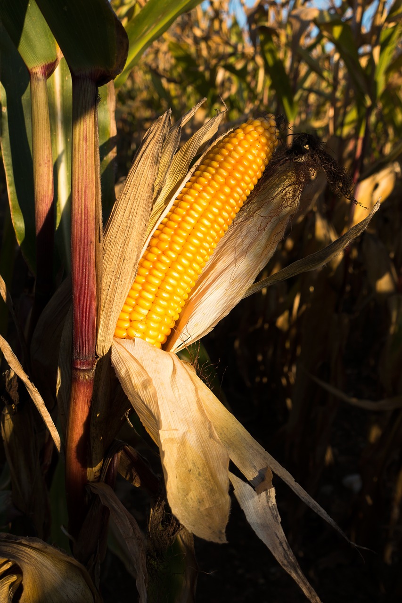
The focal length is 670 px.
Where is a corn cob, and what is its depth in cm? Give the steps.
Position in the image: (194, 230)
Endpoints: (129, 337), (266, 116)
Apparent size = √((266 − 129)² + (337 − 116)²) = 260 px
True size ≈ 19.2 cm
Depth = focal length × true size / apparent size = 670 × 19.2 / 260 = 49.5 cm
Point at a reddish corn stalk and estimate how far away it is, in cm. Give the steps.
Position in the image: (84, 290)
Endpoints: (77, 532), (87, 80)
Apparent size = √((87 − 77)² + (532 − 80)²) = 452 px
True size ≈ 27.3 cm
Depth = focal length × true size / apparent size = 670 × 27.3 / 452 = 40.5 cm
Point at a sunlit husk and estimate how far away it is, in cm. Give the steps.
Position in the image: (143, 210)
Endpoints: (96, 351), (200, 103)
Apparent size = √((200 − 96)² + (351 − 103)²) = 269 px
True size ≈ 17.6 cm
Depth = focal length × true size / apparent size = 670 × 17.6 / 269 = 43.8 cm
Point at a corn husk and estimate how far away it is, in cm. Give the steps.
Position in the image: (178, 435)
Endpoints: (135, 339), (224, 540)
Apparent size = √((224 − 135)² + (540 − 339)²) = 220 px
True size ≈ 13.6 cm
Depth = focal length × true size / apparent size = 670 × 13.6 / 220 = 41.4 cm
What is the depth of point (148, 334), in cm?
47.1
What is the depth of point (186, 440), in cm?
41.0
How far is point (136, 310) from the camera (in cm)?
46.8
